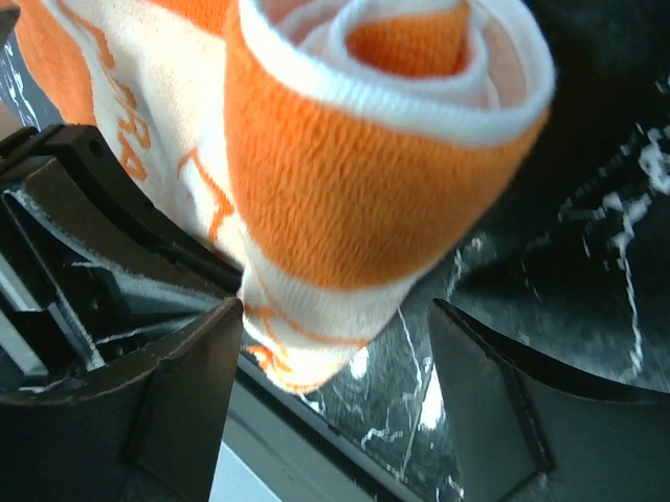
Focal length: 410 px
| gripper tip distance to the towel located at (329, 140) | 8.1 cm. |
